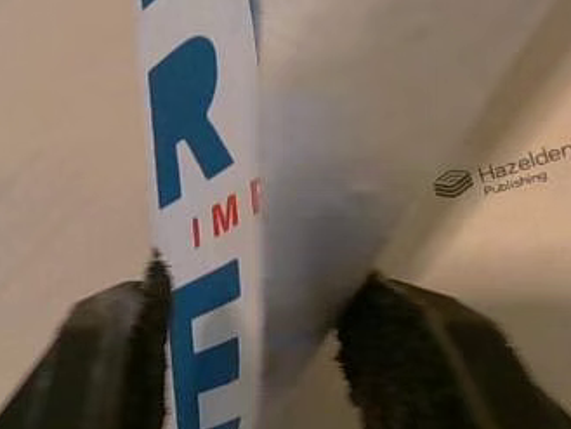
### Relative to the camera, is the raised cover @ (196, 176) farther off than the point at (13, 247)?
nope

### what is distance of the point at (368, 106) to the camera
7.5 centimeters

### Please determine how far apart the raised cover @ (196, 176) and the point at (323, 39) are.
5.3 centimeters

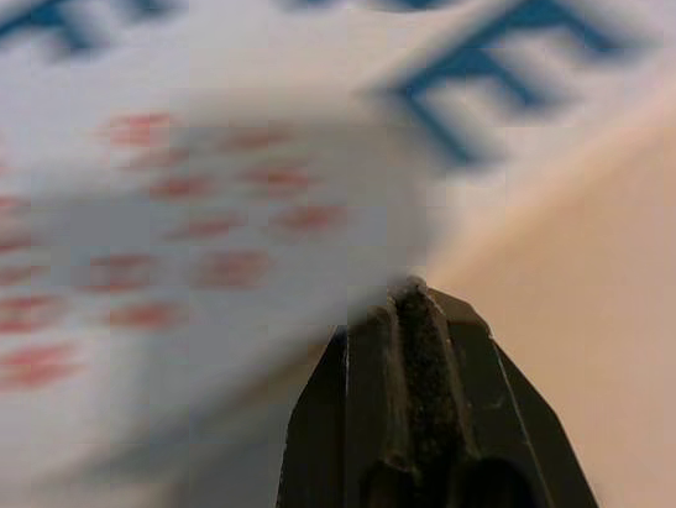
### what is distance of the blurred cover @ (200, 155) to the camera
10.2 centimeters

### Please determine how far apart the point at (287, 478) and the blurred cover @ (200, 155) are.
6.7 centimeters

